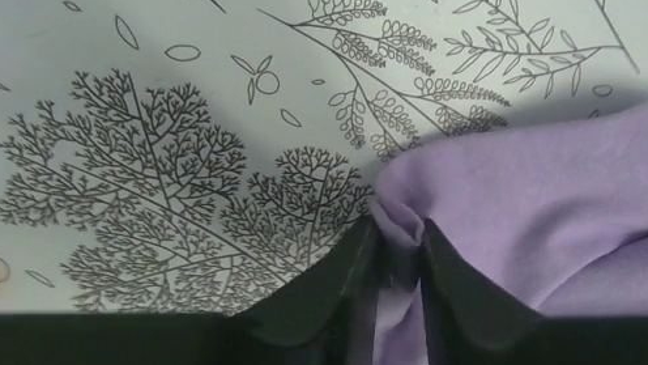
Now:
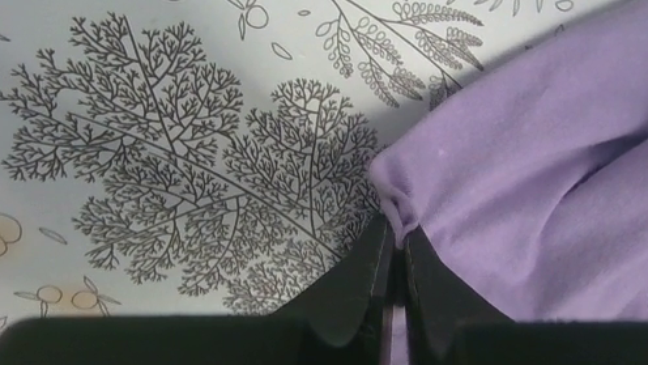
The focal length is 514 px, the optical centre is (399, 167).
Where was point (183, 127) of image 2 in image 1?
[181, 185]
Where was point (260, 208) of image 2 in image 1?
[255, 269]
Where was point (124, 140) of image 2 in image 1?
[119, 194]
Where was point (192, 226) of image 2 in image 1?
[183, 281]
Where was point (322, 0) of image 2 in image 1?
[338, 70]
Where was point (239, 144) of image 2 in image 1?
[238, 206]
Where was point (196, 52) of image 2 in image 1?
[201, 114]
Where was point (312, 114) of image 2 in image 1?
[318, 182]
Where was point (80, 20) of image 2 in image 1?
[82, 74]
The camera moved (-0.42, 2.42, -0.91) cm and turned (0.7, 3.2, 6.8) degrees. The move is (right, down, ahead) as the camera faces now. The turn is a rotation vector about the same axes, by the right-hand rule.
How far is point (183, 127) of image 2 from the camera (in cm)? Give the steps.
Same point in image 1: (181, 185)
Lens distortion: small
Corrected for the turn = (181, 185) rotated by (-0.7, -3.2, -6.8) degrees = (150, 220)
Disparity in y = 220 - 127 = 93 px
Pixels from centre = 220 - 167 = 53 px
Depth = (focal length × move down - pixels from centre × move ahead) / disparity = (514 × 2.42 - 53 × (-0.91)) / 93 = (1243.88 - (-48.23)) / 93 = 1292.11 / 93 = 13.9 cm
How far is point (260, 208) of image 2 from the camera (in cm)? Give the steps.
Same point in image 1: (255, 269)
Lens distortion: small
Corrected for the turn = (255, 269) rotated by (-0.7, -3.2, -6.8) degrees = (237, 296)
Disparity in y = 296 - 208 = 88 px
Pixels from centre = 296 - 167 = 129 px
Depth = (focal length × move down - pixels from centre × move ahead) / disparity = (514 × 2.42 - 129 × (-0.91)) / 88 = (1243.88 - (-117.39)) / 88 = 1361.27 / 88 = 15.5 cm
